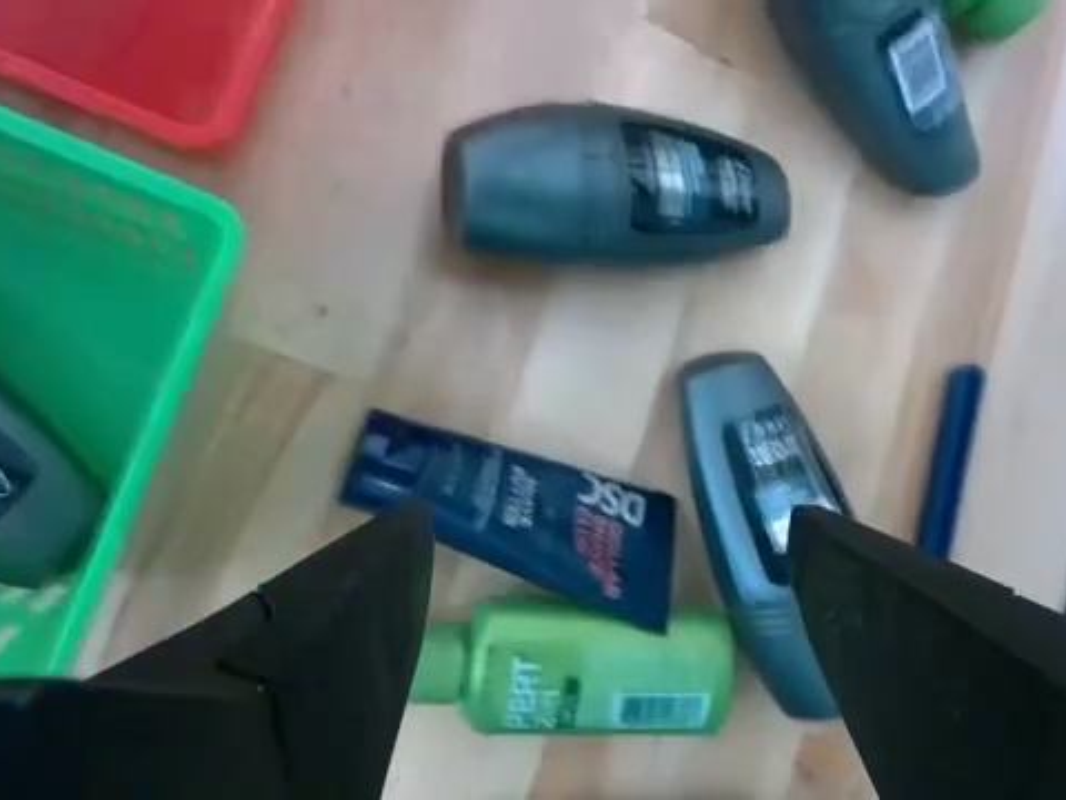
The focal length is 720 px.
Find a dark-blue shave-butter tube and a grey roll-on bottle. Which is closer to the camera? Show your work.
Dark-blue shave-butter tube: at (565, 525), depth ≈ 21.0 cm
Grey roll-on bottle: at (582, 181), depth ≈ 18.7 cm
Depths: 18.7 < 21.0
Answer: grey roll-on bottle
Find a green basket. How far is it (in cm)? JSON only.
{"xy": [61, 256], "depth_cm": 19.1}
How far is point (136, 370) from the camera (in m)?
0.20
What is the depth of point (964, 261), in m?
0.26
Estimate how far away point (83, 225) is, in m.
0.19
